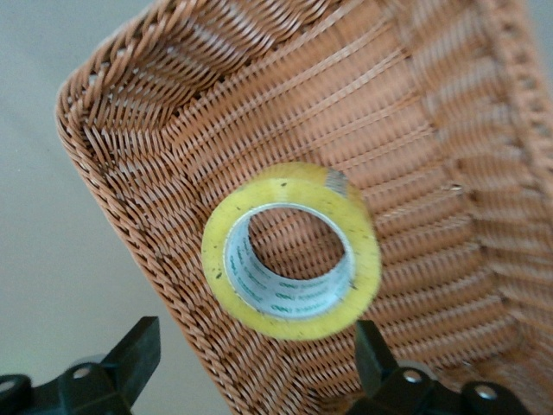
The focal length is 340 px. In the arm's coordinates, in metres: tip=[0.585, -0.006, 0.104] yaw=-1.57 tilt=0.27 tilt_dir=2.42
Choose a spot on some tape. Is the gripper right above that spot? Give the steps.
Tape: pixel (289, 251)
Going straight down, the gripper lands at: (290, 251)
Gap right in the image ≈ 0.000 m
Gap up in the image ≈ 0.001 m
Image right, in the arm's axes = (cos(yaw), sin(yaw)) = (cos(-1.57), sin(-1.57)) = (0.001, -1.000)
Image up, in the arm's axes = (-sin(yaw), cos(yaw)) = (1.000, 0.001)
Move = gap right × image right + gap up × image up = 0.000 × (0.001, -1.000) + 0.001 × (1.000, 0.001) = (0.001, 0.000) m
New position = tip + move = (0.585, -0.006) + (0.001, 0.000) = (0.586, -0.006) m
Distance to move = √(0.001² + 0.000²) = 0.001 m
Lined up (within 0.02 m)? 0.001 < 0.02, so yes
